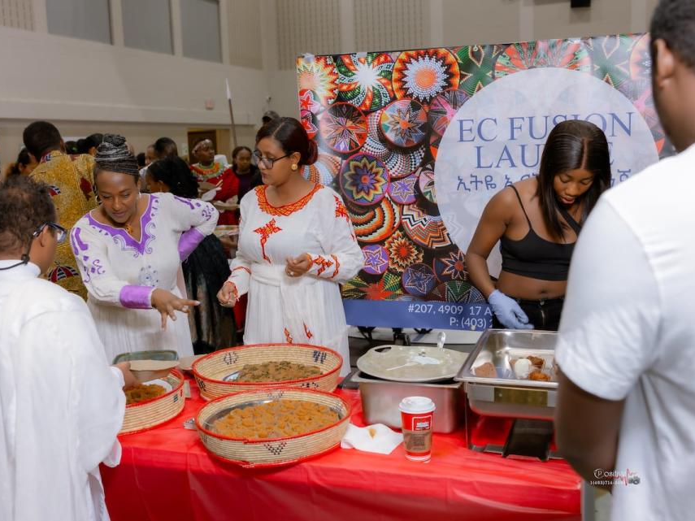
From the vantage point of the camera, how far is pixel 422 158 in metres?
3.36

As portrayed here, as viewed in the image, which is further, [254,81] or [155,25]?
[254,81]

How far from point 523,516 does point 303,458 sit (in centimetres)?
46

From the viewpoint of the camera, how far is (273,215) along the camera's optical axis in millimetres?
2440

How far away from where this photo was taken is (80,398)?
4.39 ft

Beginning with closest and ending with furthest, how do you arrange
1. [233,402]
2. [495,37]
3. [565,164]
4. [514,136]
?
1. [233,402]
2. [565,164]
3. [514,136]
4. [495,37]

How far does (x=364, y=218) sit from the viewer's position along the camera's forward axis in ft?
11.5

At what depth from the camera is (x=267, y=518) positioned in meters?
1.53

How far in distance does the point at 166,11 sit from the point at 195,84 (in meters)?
1.01

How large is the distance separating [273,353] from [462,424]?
0.64 meters

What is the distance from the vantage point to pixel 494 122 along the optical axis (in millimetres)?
3195

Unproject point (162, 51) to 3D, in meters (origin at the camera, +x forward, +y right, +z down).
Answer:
(8.95, -2.42, -2.74)

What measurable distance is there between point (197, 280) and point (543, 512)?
250cm

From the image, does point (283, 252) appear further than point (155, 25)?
No

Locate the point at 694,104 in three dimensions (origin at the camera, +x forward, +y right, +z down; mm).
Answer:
(715, 358, -161)

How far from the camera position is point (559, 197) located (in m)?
2.29

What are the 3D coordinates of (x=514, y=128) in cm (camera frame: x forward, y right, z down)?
(317, 77, -61)

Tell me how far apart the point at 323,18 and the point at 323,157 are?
25.3ft

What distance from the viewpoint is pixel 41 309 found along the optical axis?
130 cm

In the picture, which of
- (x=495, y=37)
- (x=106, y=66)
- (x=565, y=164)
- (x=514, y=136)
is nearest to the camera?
(x=565, y=164)

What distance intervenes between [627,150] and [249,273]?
1765 mm

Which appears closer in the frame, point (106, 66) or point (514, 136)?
point (514, 136)

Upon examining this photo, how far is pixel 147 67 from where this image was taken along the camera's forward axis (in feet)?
28.2
